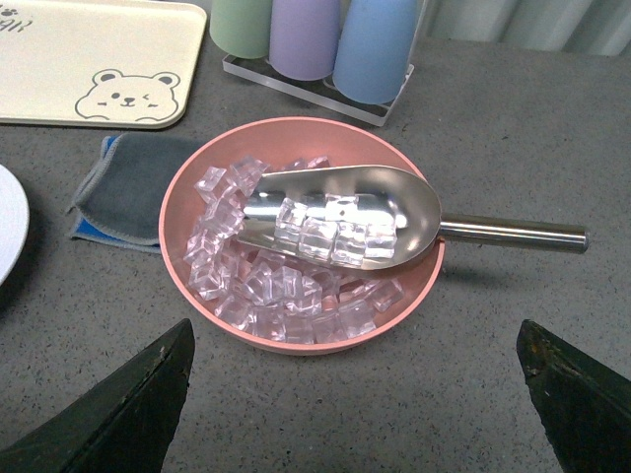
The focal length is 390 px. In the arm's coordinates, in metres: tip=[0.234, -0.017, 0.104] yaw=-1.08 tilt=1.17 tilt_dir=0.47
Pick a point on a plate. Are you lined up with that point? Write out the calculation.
Plate: pixel (14, 204)
Spot straight below the gripper: (306, 459)
Offset right in the picture: about -0.257 m
Offset up in the picture: about 0.179 m
Picture right, in the arm's axes = (cos(yaw), sin(yaw)) = (cos(-1.08), sin(-1.08)) = (0.471, -0.882)
Picture up, in the arm's axes = (-sin(yaw), cos(yaw)) = (0.882, 0.471)
Move = offset right * picture right + offset up * picture up = -0.257 * (0.471, -0.882) + 0.179 * (0.882, 0.471) = (0.037, 0.311) m
New position = tip + move = (0.234, -0.017) + (0.037, 0.311) = (0.271, 0.294) m
Length of the move = sqrt(0.037^2 + 0.311^2) = 0.313 m
Lined up (within 0.02 m)? 0.313 >= 0.02, so no
